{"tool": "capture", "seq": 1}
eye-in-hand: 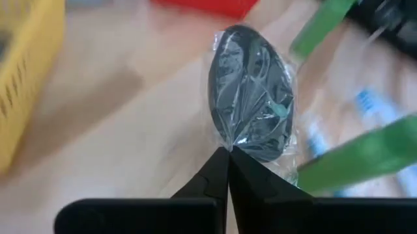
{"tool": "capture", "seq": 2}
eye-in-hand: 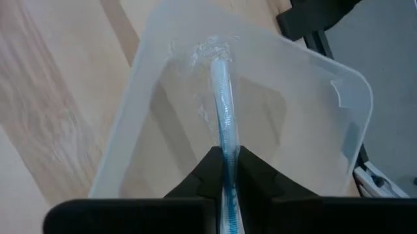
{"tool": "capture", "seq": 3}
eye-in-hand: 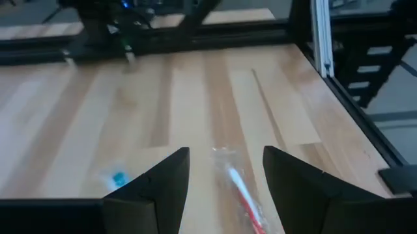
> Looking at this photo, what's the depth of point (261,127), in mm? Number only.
259
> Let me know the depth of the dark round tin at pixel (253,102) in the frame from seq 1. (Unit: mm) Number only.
121
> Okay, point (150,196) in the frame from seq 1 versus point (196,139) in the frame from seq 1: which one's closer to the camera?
point (150,196) in the frame from seq 1
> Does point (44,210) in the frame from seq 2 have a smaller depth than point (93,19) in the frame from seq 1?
yes
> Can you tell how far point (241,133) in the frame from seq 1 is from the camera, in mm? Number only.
116
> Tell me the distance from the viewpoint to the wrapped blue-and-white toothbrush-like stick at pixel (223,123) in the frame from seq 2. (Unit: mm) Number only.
107
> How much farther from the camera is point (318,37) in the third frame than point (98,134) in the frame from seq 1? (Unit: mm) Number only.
178
